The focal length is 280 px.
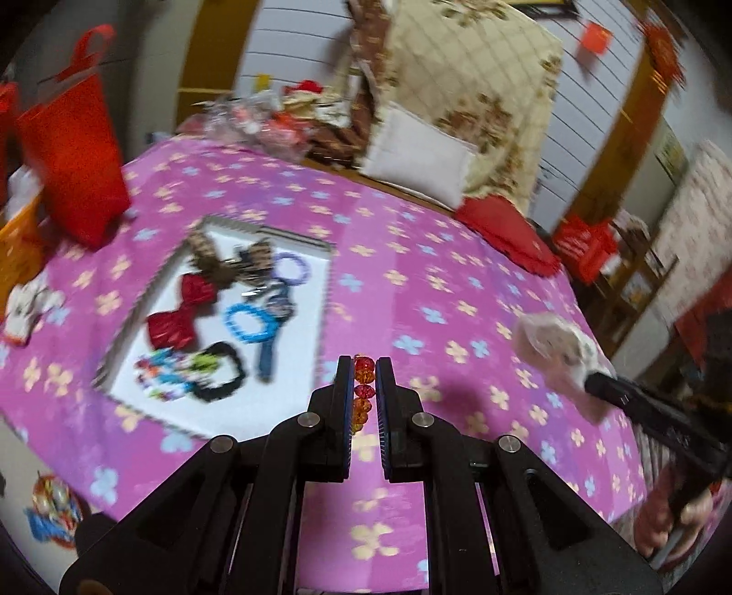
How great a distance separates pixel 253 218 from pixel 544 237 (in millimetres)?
1458

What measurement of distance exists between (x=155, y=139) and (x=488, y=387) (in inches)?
71.87

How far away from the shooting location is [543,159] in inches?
41.92

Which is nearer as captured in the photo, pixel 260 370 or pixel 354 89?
pixel 260 370

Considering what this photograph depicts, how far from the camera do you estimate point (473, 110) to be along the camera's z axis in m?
0.91

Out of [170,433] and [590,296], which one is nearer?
[170,433]

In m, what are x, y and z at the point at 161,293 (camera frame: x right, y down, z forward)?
(-0.266, -0.008, 0.306)

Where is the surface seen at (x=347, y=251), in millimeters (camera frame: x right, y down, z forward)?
(-26, -88, 515)

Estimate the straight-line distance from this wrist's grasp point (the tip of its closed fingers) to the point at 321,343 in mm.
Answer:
228

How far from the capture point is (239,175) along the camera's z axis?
611mm

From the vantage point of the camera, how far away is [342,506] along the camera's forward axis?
0.22 metres

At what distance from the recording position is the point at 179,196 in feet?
1.55

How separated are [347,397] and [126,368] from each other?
289 millimetres

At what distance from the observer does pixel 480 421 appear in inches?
13.30

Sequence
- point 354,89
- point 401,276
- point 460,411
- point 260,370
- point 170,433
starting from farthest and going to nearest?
point 354,89 → point 401,276 → point 460,411 → point 260,370 → point 170,433

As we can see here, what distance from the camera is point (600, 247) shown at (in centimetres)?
100.4

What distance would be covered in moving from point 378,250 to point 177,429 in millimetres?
462

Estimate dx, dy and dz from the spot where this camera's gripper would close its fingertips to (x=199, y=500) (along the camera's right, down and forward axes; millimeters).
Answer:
(-38, 13, -85)

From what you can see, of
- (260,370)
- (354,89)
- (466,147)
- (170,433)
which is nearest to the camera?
(170,433)

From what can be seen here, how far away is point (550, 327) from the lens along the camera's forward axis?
0.541 feet

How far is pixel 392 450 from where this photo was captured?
70 mm

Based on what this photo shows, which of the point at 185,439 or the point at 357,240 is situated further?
the point at 357,240

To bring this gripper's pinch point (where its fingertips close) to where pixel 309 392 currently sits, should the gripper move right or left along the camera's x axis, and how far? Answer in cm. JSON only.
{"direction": "left", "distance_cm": 5.7}

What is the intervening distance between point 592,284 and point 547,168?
2.045 feet

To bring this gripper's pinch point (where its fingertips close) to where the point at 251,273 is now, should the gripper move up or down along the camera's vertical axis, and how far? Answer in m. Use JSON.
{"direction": "up", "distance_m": 0.071}

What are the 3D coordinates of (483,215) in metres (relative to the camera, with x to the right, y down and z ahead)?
(0.419, -0.291, 0.882)

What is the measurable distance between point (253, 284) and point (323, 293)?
0.10 meters
